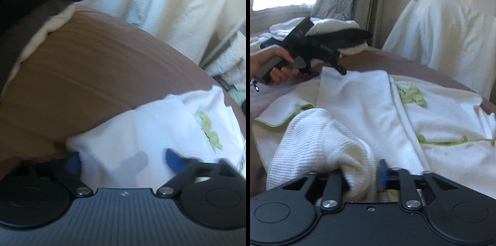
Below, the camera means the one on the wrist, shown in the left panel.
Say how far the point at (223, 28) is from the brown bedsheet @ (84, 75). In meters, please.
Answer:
1.185 meters
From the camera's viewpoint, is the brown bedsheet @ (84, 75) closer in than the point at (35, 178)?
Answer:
no
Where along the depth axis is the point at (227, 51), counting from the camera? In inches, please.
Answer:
29.3 inches
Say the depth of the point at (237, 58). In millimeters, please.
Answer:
726 millimeters
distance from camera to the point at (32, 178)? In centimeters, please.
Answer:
6.3 centimeters
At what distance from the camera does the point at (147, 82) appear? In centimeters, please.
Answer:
22.5 centimeters
